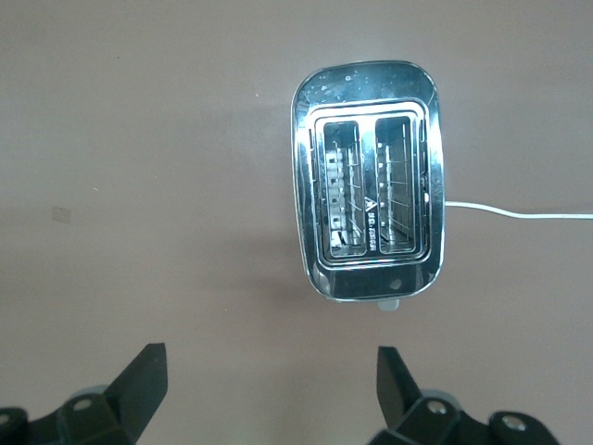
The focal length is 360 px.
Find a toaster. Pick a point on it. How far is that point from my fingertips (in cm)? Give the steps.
Where the fingertips would meet: pixel (275, 354), depth ≈ 16.4 cm
Toaster: pixel (368, 279), depth ≈ 38.7 cm
Ahead = object depth - fingertip depth = 38.7 - 16.4 = 22.3 cm
Right of the fingertips ≈ 8.6 cm
Down from the fingertips ≈ 0.0 cm
Distance = √(ahead² + right² + down²) = √(22.3² + 8.6² + 0.0²) = 23.9 cm
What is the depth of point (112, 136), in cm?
54.9
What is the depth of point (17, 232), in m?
0.572
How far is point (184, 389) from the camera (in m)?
0.609
